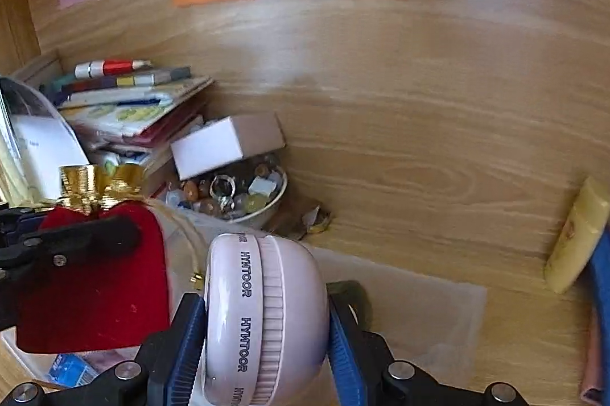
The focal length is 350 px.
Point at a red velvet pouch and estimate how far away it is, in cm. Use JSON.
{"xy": [95, 294], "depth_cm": 13.5}
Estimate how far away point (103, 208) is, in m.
0.151
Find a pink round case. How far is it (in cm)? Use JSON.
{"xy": [266, 323], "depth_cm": 9.5}
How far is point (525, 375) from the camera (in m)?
0.180
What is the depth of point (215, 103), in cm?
33.4
